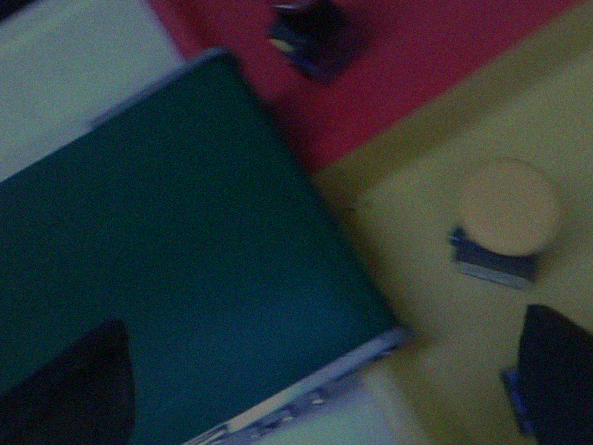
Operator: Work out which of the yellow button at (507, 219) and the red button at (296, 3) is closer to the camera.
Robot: The yellow button.
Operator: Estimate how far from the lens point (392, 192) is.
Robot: 297 mm.
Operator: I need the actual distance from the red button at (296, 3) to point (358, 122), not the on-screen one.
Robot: 63 mm.
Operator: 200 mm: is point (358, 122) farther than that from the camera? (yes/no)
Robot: Yes.
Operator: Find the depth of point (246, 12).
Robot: 354 mm.
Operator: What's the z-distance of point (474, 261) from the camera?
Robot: 243 mm.
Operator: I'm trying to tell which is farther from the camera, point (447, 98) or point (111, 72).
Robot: Point (111, 72).
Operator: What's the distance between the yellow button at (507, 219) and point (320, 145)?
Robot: 106 mm.
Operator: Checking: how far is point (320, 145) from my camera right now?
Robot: 276 mm.
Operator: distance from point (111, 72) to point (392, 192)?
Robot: 201 mm.
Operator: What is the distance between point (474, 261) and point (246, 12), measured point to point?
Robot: 213 mm.
